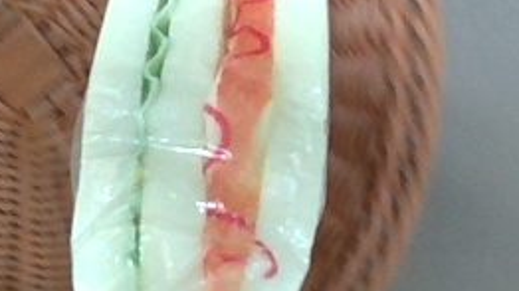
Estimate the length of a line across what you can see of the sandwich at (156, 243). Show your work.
Real span ≈ 4.3 cm
Endpoints: (71, 239), (310, 251)
Span in pixels = sqrt((310 - 71)^2 + (251 - 239)^2) = 239 px
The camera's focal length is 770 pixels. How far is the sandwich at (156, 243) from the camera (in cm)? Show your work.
Distance from the camera = focal length * real span / span in pixels = 770 * 4.3 / 239 = 13.9 cm
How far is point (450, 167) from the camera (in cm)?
30.4
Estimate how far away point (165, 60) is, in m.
0.149
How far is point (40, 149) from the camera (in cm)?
30.2
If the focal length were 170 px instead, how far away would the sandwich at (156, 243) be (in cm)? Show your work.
Distance from the camera = focal length * real span / span in pixels = 170 * 4.3 / 239 = 3.1 cm
